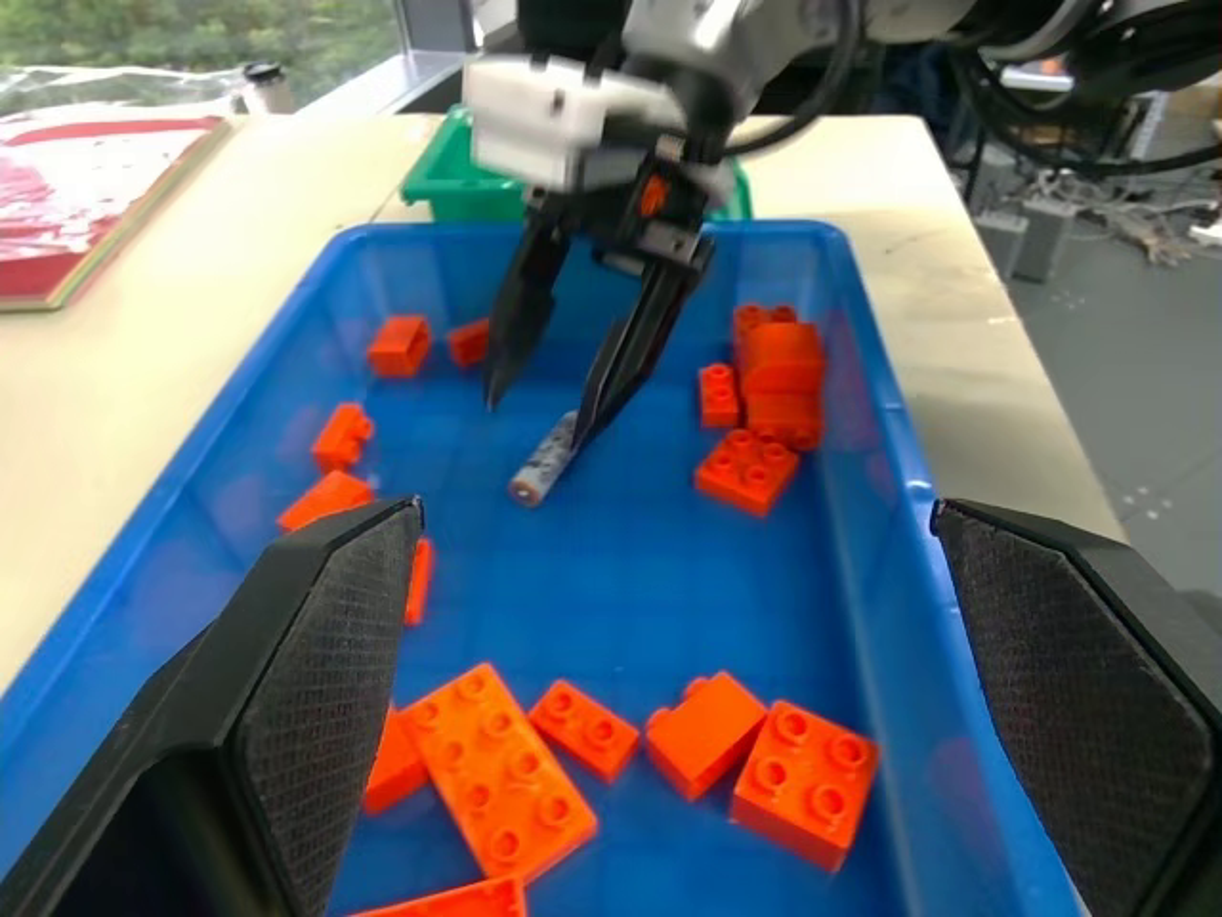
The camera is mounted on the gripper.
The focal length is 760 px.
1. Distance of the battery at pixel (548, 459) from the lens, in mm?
292 millimeters
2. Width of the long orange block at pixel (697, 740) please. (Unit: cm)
2.1 centimeters
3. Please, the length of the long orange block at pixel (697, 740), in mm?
33 millimeters
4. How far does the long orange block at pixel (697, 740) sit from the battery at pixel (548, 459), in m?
0.126 meters
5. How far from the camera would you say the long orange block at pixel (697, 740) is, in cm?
20.6 centimeters
